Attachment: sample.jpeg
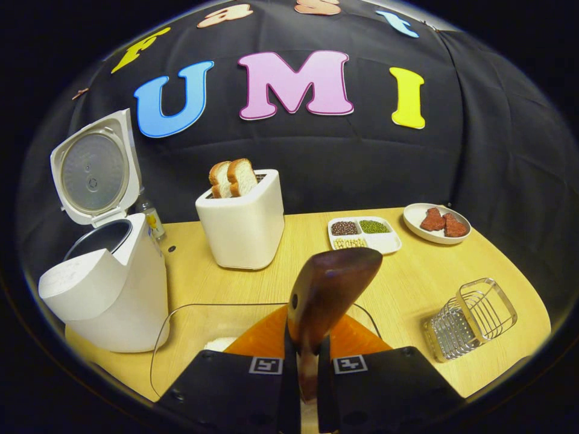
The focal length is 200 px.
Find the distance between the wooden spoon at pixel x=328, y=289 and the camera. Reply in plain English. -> It's 6.5 centimeters away.
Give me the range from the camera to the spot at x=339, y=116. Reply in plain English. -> About 53.1 centimeters from the camera.
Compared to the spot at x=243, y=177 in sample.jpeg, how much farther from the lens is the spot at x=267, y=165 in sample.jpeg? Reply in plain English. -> 25.7 centimeters more distance.
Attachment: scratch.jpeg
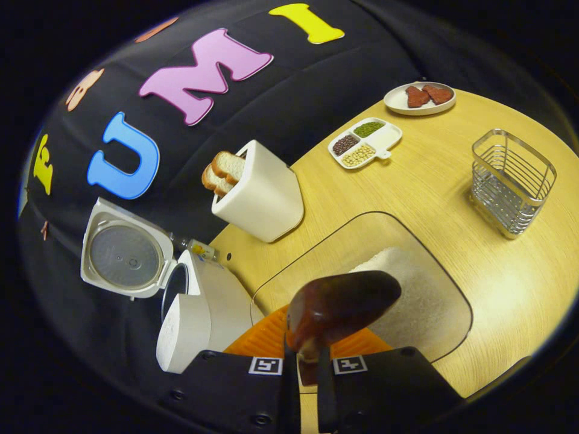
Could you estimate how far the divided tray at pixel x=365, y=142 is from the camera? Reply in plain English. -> Close to 37.9 centimeters.
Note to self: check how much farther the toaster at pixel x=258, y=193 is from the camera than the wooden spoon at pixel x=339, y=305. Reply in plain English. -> The gap is 25.6 centimeters.
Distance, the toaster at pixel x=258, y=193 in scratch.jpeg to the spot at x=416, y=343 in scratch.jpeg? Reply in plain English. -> That's roughly 34.4 centimeters.
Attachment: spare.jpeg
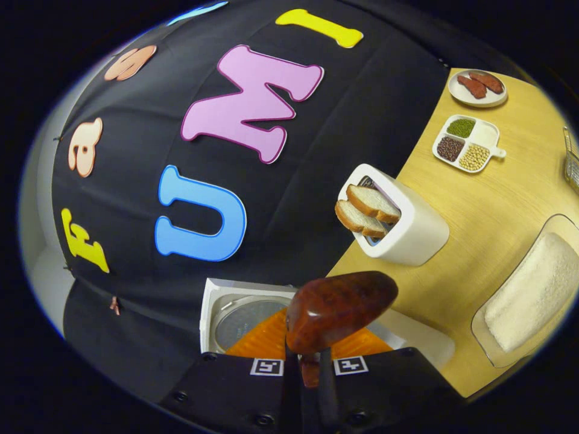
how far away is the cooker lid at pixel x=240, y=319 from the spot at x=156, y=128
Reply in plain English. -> Just about 57.5 centimeters.
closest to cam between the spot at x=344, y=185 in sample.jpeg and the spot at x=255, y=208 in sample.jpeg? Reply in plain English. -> The spot at x=255, y=208 in sample.jpeg is the nearer one.
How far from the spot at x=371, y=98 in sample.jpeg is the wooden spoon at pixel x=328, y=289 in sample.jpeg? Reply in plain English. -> Estimated: 70.6 centimeters.
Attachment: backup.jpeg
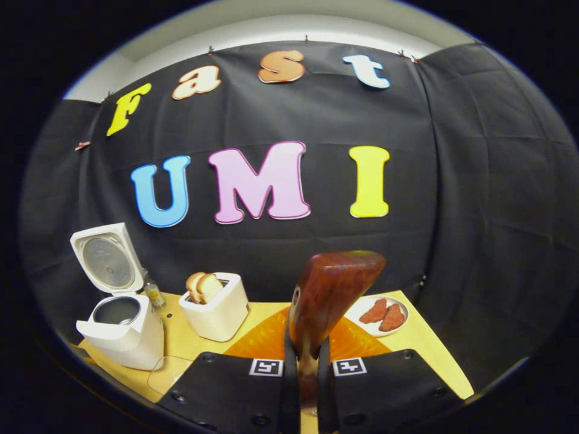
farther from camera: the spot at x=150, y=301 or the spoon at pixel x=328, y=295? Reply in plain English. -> the spot at x=150, y=301
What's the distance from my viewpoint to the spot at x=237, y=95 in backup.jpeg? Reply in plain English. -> Maybe 61.4 centimeters.
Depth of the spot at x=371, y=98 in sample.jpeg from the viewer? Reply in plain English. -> It's 49.8 centimeters away.
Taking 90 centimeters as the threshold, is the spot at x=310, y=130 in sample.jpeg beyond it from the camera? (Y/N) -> N
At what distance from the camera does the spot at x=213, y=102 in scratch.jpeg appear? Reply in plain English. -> 45.8 centimeters.
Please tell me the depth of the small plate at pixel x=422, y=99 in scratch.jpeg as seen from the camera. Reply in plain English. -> 30.4 centimeters.
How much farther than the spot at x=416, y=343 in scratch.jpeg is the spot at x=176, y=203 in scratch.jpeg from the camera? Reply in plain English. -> The spot at x=176, y=203 in scratch.jpeg sits 48.1 centimeters further back.
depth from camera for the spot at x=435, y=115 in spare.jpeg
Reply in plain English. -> About 36.6 centimeters from the camera.
